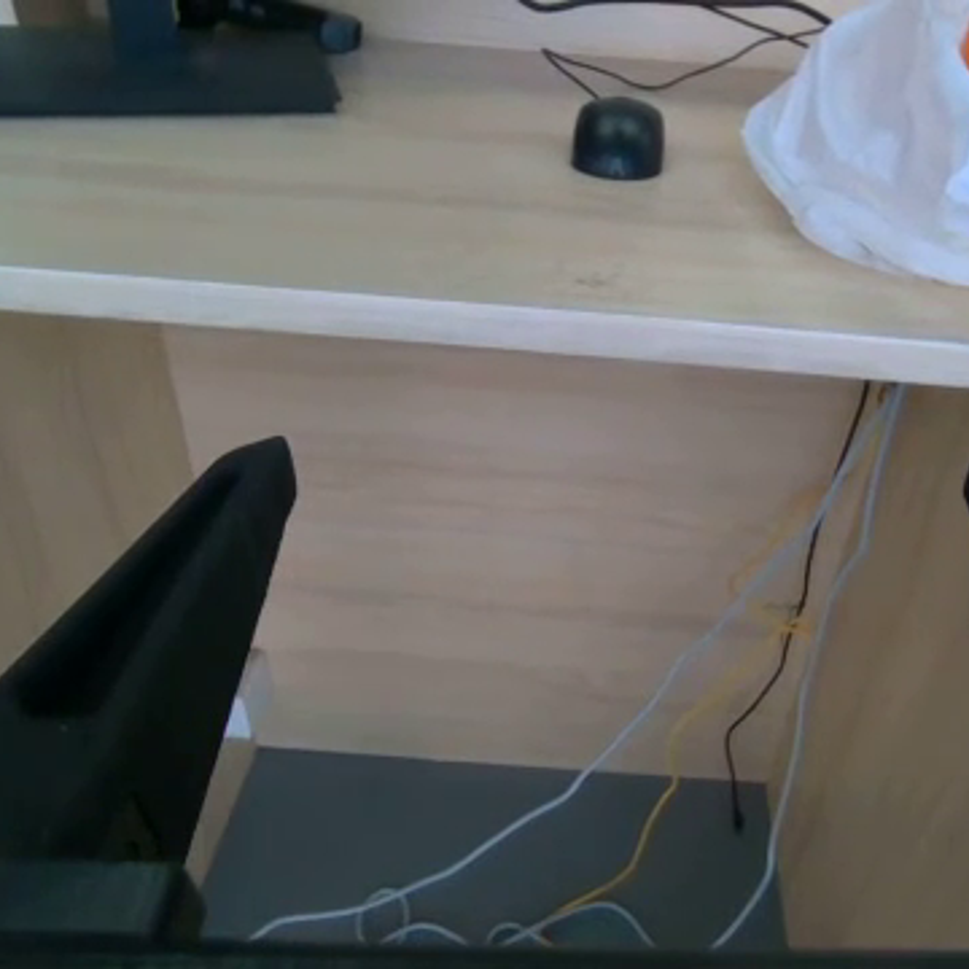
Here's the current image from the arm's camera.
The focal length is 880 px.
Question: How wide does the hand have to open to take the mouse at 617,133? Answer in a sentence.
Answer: The breadth of the mouse at 617,133 is about 47 mm.

